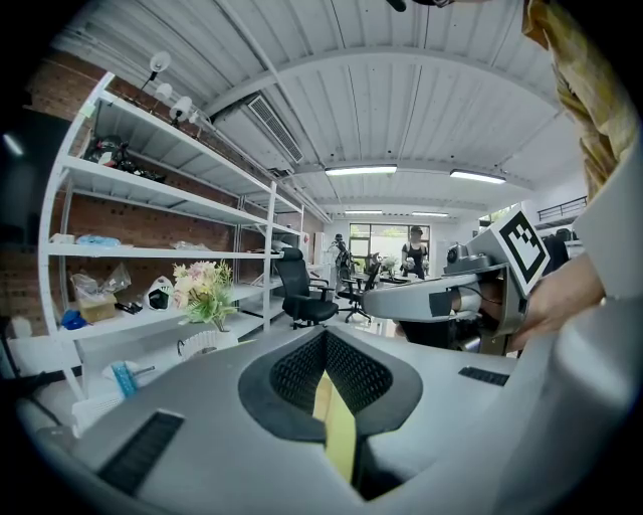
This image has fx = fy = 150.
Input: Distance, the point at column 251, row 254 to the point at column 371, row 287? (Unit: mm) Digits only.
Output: 1899
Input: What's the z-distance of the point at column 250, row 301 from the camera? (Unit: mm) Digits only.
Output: 2517
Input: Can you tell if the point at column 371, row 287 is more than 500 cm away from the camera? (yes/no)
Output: no
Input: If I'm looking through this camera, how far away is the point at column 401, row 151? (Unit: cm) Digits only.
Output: 230.9
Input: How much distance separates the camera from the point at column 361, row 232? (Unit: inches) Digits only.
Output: 235.9
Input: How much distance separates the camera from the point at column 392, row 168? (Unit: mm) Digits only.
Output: 2333
